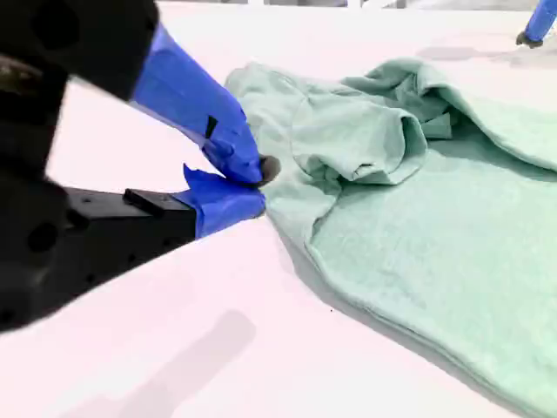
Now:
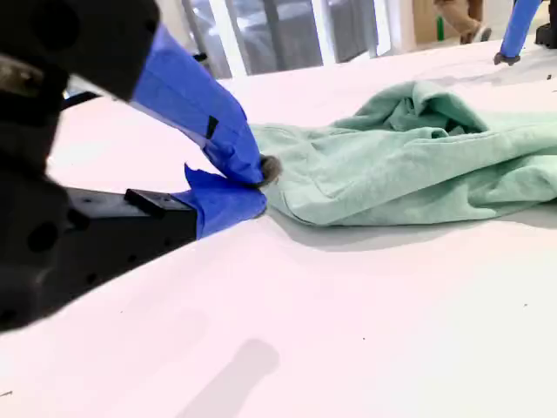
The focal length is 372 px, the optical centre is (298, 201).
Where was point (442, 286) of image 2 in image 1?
[412, 277]
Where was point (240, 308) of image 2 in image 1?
[225, 271]
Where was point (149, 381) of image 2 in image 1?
[135, 327]
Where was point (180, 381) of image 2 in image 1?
[164, 331]
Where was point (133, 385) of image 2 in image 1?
[121, 329]
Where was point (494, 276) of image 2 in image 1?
[461, 274]
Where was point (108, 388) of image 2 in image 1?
[97, 329]
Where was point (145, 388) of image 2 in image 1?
[132, 333]
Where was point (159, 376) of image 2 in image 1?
[145, 324]
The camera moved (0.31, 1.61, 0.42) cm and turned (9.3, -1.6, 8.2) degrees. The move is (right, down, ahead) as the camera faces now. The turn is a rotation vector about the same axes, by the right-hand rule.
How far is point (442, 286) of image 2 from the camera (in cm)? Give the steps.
Match in image 1: (412, 277)
Lens distortion: too large to triangulate
Estimated depth ≈ 14.2 cm
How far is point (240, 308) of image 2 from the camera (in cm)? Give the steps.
Match in image 1: (225, 271)
Lens distortion: too large to triangulate
Estimated depth ≈ 15.8 cm
